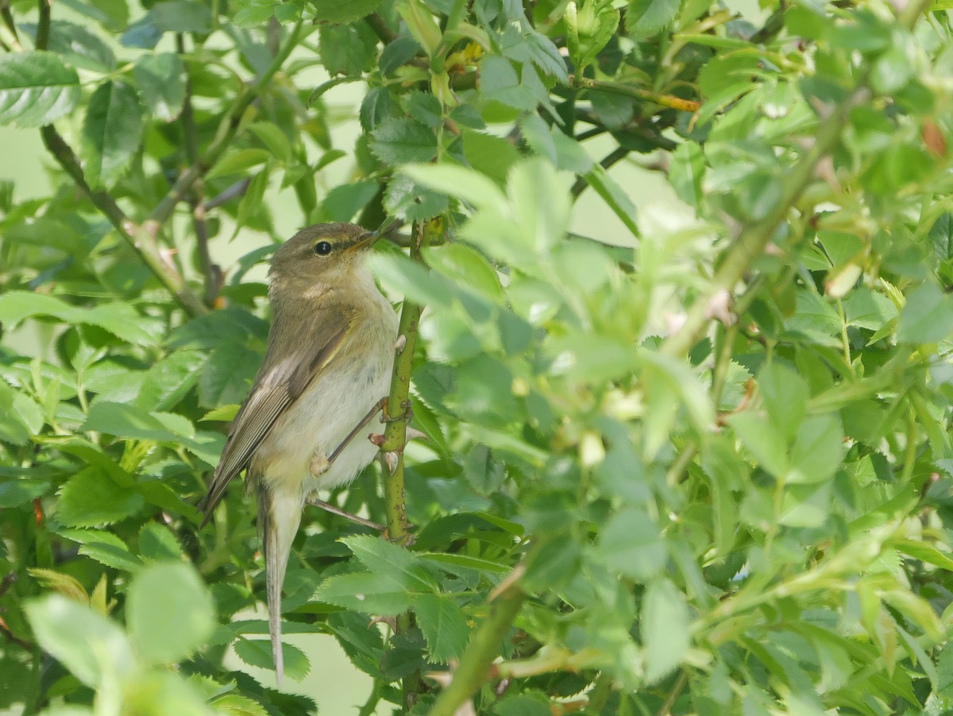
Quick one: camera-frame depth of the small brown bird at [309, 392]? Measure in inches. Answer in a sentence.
The range from the camera to the small brown bird at [309, 392] is 15.5 in.
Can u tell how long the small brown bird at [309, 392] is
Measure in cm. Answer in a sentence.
The actual length of the small brown bird at [309, 392] is close to 11.0 cm.
